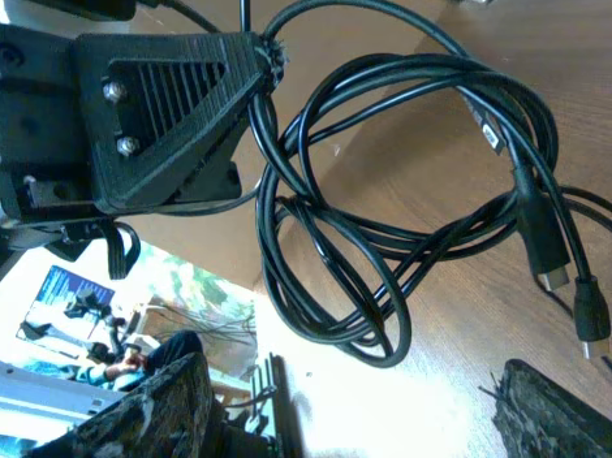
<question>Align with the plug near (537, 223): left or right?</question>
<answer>Right.</answer>
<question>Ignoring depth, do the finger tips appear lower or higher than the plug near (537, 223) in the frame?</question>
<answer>Lower.</answer>
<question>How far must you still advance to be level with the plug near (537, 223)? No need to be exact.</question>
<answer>5 centimeters.</answer>
